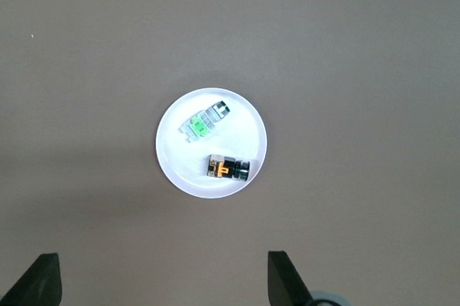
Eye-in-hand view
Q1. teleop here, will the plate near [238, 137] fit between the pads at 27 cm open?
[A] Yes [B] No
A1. A

